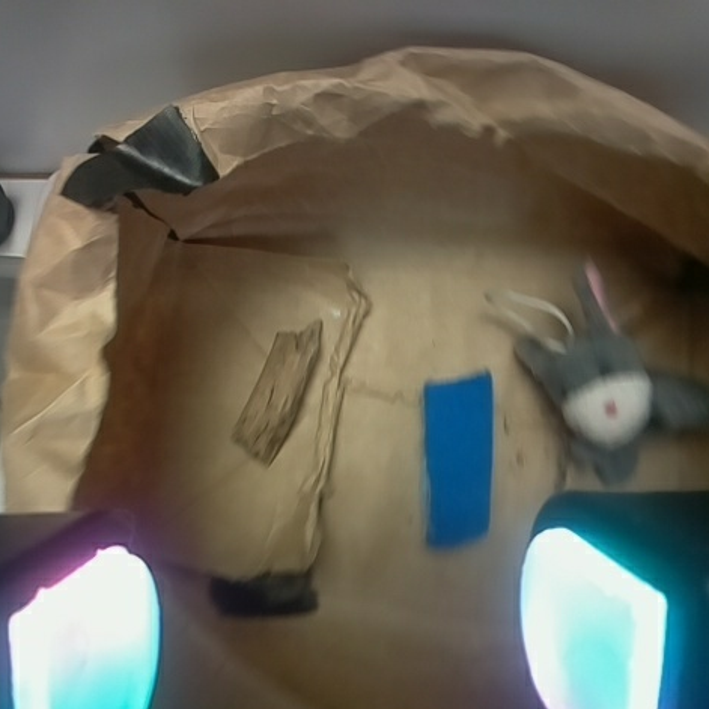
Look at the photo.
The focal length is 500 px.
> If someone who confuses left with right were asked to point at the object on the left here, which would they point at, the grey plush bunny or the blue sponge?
the grey plush bunny
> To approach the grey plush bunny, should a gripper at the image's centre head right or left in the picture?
right
